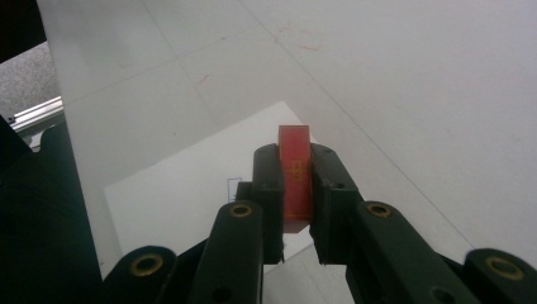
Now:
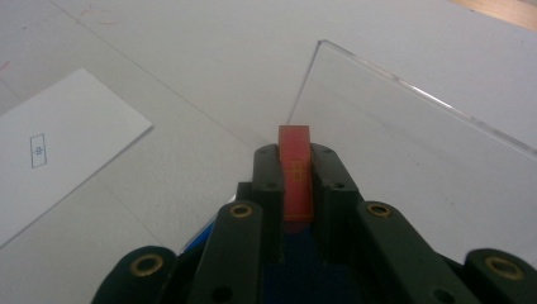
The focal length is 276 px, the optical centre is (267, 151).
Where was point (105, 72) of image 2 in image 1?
[307, 112]
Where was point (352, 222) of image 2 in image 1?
on the gripper
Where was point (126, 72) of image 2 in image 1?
[330, 118]
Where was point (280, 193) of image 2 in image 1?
on the gripper
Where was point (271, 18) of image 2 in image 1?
[518, 81]
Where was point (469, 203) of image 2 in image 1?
out of view
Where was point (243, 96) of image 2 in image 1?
[487, 195]
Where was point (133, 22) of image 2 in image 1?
[337, 52]
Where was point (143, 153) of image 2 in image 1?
hidden
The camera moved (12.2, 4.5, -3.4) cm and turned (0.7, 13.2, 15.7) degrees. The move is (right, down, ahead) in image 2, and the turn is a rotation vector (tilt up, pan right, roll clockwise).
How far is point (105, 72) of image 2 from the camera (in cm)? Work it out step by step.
Same point in image 1: (307, 112)
Lens distortion: small
Without the rotation = (307, 112) rotated by (-0.7, -13.2, -15.7) degrees = (232, 115)
Shift in x = 232 - 105 = 127 px
Pixels from centre = 232 - 267 = -35 px
Depth = (focal length * move right - pixels from centre * move ahead) / shift = (276 * 12.2 - (-35) * (-3.4)) / 127 = (3367.2 - 119) / 127 = 3248.2 / 127 = 25.6 cm
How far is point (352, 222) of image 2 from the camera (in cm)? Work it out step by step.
Same point in image 1: it moves with the camera, so can't triangulate
Depth ~ 7.2 cm
